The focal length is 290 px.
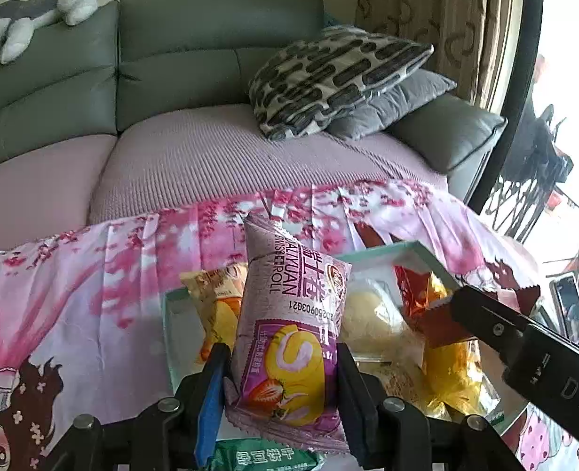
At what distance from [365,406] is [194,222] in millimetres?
322

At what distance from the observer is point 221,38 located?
2.658ft

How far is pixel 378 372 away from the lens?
0.653ft

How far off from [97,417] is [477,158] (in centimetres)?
89.9

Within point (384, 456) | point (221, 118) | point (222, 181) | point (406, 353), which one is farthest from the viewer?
point (221, 118)

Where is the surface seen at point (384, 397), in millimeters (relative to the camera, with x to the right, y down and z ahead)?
(30, 48, 75)

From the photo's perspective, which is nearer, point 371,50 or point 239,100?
point 371,50

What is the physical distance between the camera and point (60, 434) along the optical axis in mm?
135

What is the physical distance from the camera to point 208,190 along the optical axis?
42.9cm

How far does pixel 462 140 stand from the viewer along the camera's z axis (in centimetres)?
60.6

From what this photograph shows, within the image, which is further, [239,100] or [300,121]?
[239,100]

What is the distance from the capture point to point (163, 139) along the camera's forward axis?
583mm

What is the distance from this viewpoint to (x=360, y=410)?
0.070 meters

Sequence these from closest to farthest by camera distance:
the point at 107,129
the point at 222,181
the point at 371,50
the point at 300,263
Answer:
the point at 300,263, the point at 222,181, the point at 371,50, the point at 107,129

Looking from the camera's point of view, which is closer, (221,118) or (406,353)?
(406,353)

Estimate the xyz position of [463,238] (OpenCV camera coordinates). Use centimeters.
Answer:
(27.2, -0.4, 39.5)

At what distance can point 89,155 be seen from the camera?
60.2 centimetres

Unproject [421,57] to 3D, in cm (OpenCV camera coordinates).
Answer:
(27.5, -38.3, 47.7)

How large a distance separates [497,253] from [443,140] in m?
0.358

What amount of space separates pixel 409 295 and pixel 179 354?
0.206 m

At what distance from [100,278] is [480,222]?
590 mm

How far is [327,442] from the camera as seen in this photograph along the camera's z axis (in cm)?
8.7

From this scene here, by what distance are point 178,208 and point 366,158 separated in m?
0.389
